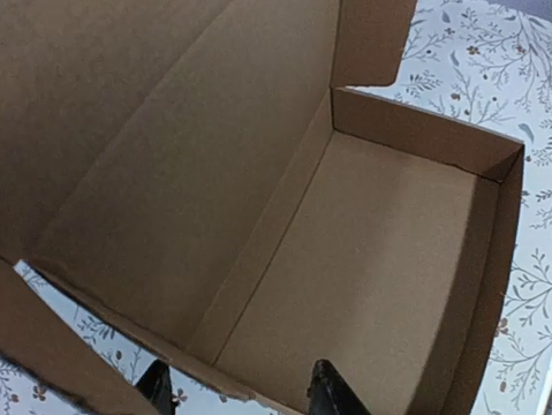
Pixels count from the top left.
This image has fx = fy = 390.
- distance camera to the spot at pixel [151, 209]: 5.3 inches.
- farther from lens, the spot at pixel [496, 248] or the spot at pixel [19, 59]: The spot at pixel [496, 248].
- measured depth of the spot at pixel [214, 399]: 10.9 inches.
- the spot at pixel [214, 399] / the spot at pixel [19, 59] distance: 11.0 inches.
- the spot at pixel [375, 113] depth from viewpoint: 13.5 inches.
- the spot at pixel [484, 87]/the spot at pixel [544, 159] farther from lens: The spot at pixel [484, 87].
